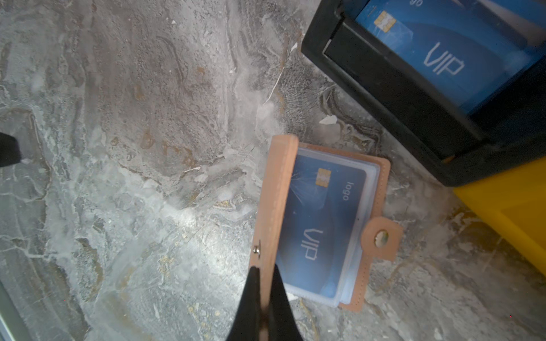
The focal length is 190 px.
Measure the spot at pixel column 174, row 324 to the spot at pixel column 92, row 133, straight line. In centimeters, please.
17.9 cm

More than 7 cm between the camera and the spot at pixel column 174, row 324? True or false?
true

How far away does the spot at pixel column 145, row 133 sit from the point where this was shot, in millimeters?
171 mm

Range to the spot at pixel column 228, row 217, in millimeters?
156 mm

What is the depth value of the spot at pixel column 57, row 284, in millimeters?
181 mm

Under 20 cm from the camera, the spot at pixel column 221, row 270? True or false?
true

